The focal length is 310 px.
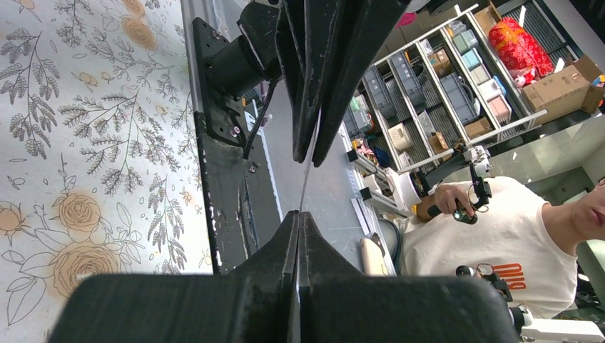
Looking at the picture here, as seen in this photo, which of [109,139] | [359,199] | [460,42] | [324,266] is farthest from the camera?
[460,42]

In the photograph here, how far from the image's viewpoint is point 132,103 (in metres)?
0.287

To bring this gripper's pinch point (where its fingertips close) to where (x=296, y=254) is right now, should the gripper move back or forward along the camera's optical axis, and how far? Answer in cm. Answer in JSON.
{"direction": "back", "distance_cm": 6.0}

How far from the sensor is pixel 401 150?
3632 mm

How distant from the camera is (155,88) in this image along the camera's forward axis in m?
0.321

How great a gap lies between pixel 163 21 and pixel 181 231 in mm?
270

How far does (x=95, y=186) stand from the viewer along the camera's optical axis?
22.6 centimetres

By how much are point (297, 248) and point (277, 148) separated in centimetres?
41.0

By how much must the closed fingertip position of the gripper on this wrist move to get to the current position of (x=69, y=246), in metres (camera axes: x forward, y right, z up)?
(0.047, -0.149, -0.028)

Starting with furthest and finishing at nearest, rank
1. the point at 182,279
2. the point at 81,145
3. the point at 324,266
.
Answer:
1. the point at 81,145
2. the point at 324,266
3. the point at 182,279

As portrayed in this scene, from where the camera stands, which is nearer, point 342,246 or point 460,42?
point 342,246

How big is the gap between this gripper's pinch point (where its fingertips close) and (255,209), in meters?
0.234

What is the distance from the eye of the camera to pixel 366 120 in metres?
3.645

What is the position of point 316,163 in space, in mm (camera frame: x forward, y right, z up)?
(145, 6, 5)

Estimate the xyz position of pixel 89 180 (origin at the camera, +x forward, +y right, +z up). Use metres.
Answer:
(0.224, -0.158, -0.004)

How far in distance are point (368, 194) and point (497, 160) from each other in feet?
10.914

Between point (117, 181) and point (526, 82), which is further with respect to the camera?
point (526, 82)

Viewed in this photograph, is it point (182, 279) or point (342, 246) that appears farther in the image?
point (342, 246)

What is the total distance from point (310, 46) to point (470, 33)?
12.727 feet

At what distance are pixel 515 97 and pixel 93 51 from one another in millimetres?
3652

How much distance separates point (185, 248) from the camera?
271mm

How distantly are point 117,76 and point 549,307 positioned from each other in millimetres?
1255

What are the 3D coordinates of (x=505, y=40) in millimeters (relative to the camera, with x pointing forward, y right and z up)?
(3069, 2037, 1357)

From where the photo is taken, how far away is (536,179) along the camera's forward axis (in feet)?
12.346

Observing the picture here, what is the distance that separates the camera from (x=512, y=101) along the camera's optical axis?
3.065 m

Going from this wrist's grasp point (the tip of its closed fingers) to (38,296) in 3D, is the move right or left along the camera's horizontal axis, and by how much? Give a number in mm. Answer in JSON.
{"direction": "left", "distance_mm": 149}

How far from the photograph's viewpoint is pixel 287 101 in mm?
609
